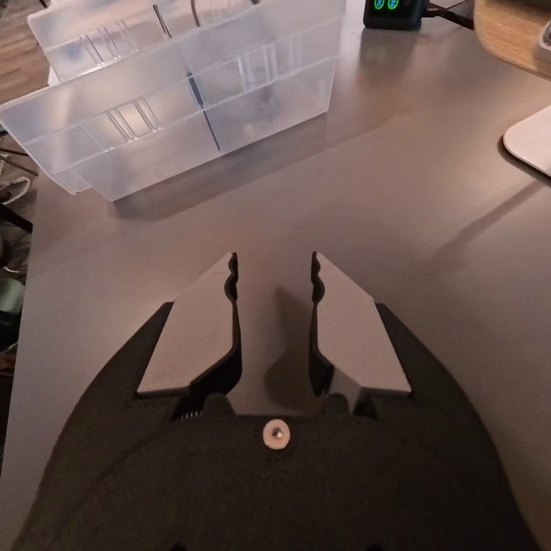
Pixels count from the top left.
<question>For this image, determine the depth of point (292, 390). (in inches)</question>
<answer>It's roughly 5.8 inches from the lens.</answer>
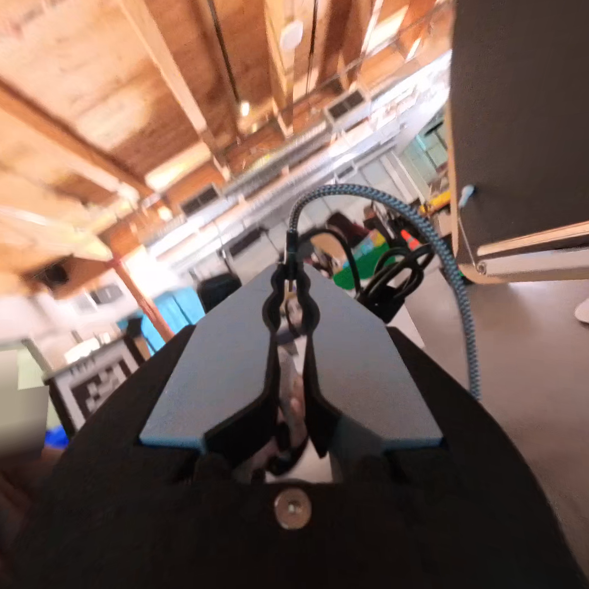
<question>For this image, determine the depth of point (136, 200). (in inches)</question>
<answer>It's roughly 176.6 inches from the lens.</answer>
